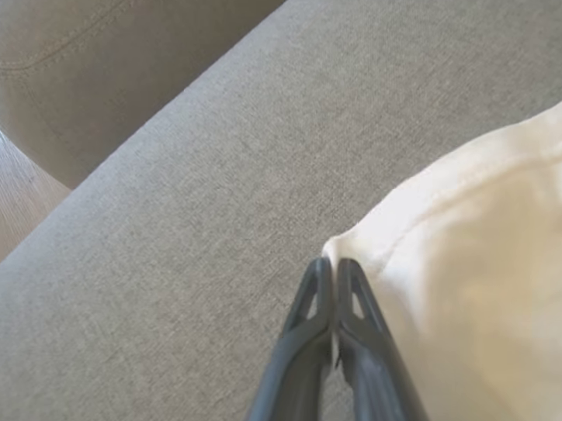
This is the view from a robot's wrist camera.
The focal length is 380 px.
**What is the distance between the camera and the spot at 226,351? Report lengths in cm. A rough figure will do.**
12 cm.

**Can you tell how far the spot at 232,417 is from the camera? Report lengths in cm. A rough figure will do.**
11 cm.

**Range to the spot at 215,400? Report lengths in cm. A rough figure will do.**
11 cm.

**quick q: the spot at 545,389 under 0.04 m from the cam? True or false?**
False.

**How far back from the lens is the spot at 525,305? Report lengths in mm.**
96 mm.

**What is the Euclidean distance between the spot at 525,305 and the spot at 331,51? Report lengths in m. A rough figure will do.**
0.11 m.

